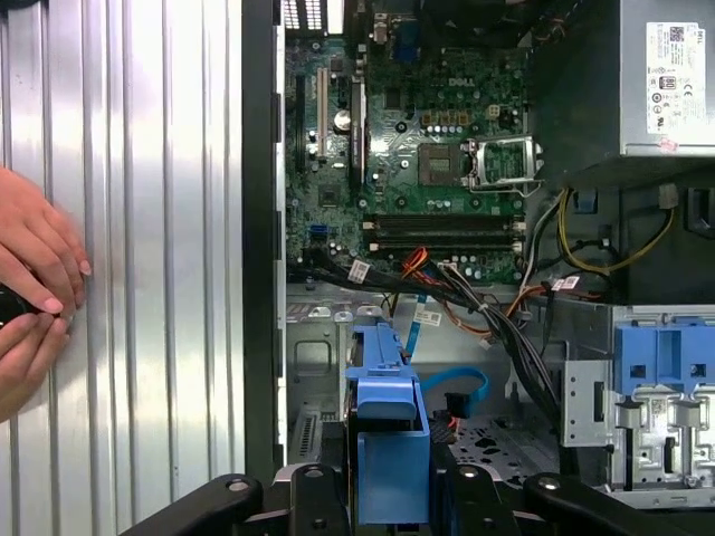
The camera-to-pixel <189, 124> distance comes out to 18 in.
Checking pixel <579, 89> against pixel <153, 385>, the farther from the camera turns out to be pixel <153, 385>.
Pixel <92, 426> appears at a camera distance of 18 in.
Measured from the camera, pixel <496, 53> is 17 in away.
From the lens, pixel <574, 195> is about 18 in away.
